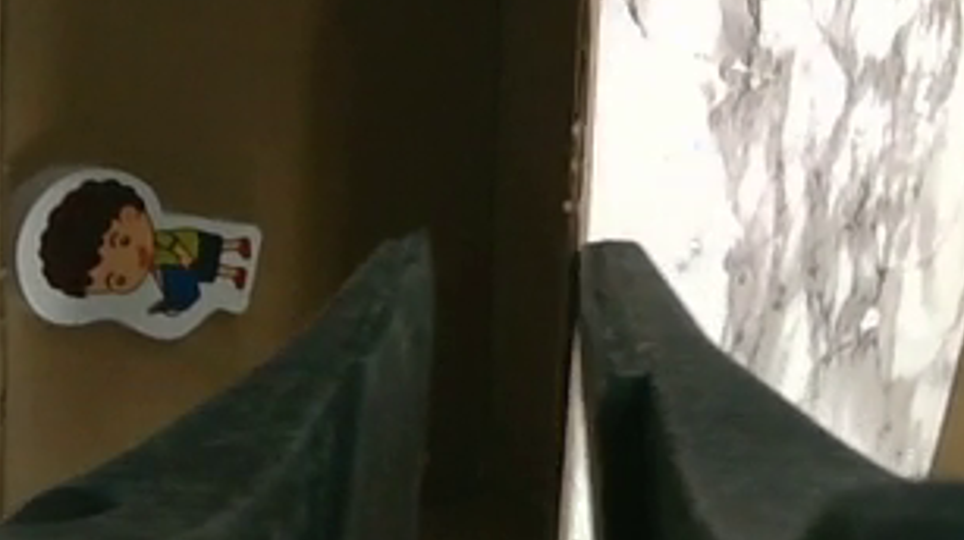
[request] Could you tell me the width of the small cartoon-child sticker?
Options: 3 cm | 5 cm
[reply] 3 cm
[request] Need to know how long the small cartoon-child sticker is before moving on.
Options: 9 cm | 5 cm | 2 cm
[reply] 5 cm
